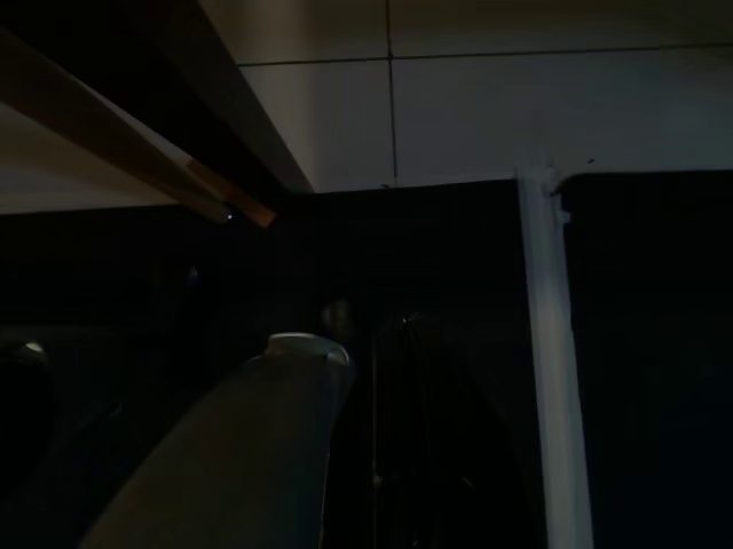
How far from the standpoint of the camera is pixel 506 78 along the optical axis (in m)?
0.631

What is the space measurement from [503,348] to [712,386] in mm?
298

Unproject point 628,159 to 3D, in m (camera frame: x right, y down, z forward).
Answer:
(0.366, -0.147, 0.624)

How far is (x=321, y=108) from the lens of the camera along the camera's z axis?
24.83 inches

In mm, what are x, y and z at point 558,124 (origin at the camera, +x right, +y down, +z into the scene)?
(269, -196, 626)

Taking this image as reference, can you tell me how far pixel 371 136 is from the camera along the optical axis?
629mm

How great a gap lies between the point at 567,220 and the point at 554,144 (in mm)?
106

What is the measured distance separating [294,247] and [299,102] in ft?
0.667

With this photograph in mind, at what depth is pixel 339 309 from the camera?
614mm

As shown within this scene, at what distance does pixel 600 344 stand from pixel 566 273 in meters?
0.109

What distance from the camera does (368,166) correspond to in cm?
62.6

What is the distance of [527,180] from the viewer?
623 millimetres

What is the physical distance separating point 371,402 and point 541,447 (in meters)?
0.639

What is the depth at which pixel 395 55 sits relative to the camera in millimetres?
635

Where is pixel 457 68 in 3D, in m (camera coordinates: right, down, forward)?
(0.130, -0.276, 0.633)

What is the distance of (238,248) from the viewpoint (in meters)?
0.615

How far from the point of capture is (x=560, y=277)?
0.619 meters

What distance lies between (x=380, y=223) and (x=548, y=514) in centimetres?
46.5
